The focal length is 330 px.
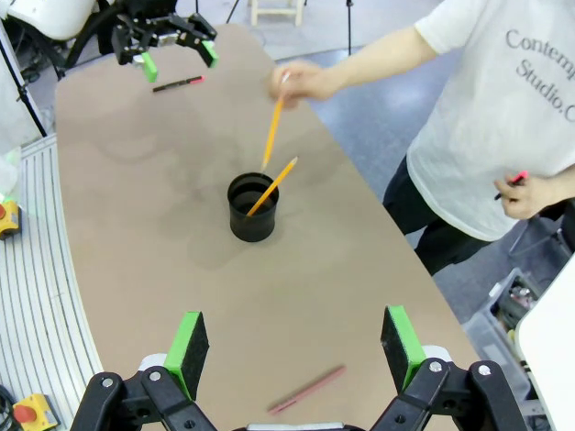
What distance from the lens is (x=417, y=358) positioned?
0.319ft

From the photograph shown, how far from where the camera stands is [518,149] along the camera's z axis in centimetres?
49.9

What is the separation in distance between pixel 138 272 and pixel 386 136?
188.9 centimetres

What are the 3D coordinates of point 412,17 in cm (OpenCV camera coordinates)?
(138.5, -221.4, 308.1)

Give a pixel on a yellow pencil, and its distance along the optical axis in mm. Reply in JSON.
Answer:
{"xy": [272, 186], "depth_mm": 512}

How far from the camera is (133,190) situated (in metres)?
0.617

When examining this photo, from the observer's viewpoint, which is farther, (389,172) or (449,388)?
(389,172)

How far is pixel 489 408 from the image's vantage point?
0.222ft

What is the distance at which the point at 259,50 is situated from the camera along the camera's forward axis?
0.869 metres

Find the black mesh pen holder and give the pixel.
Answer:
[250,205]

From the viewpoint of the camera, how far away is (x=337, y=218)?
62.9 cm

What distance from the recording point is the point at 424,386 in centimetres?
8.2

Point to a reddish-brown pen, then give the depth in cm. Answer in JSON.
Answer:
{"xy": [307, 389], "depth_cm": 47.3}

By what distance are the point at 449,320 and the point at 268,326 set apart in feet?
1.100

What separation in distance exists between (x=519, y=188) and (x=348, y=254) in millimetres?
332

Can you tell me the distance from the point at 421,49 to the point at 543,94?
256mm

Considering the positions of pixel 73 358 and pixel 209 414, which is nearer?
pixel 209 414

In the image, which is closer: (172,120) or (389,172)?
(172,120)

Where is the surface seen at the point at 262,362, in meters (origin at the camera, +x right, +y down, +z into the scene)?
(-0.039, 0.233, 0.492)

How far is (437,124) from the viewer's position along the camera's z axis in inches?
25.96
